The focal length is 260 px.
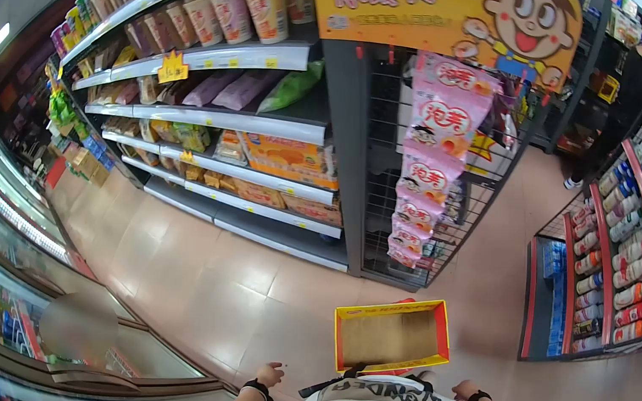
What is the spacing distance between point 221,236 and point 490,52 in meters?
1.730

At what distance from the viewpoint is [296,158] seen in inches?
27.68

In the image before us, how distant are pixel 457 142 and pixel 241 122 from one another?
50.0cm

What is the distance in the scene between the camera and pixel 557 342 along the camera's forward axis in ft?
2.379

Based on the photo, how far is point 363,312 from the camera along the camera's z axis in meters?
0.746

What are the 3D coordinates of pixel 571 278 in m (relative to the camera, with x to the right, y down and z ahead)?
(1.090, 0.363, 0.702)

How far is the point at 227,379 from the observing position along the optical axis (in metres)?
1.098

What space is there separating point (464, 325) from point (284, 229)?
114.7cm

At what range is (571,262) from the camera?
2.402 feet

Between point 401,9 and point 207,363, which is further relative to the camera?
point 207,363

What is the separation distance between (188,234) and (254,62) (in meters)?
1.591

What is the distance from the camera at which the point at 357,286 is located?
1361 millimetres

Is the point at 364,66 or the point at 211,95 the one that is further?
the point at 211,95

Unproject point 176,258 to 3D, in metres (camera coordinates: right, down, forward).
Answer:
(-1.017, 0.409, 1.589)

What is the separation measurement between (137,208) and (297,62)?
7.122ft

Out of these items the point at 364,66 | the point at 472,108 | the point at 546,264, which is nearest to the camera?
the point at 472,108

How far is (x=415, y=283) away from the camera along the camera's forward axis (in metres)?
1.180

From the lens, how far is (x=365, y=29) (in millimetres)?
289

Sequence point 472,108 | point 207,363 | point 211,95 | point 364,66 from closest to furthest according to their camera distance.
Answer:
point 472,108, point 364,66, point 211,95, point 207,363

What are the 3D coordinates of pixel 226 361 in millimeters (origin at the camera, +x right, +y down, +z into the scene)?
(-535, 886, 1168)

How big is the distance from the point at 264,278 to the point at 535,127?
2.253m

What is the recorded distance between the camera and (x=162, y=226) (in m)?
1.783

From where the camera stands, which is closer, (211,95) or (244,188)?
(211,95)
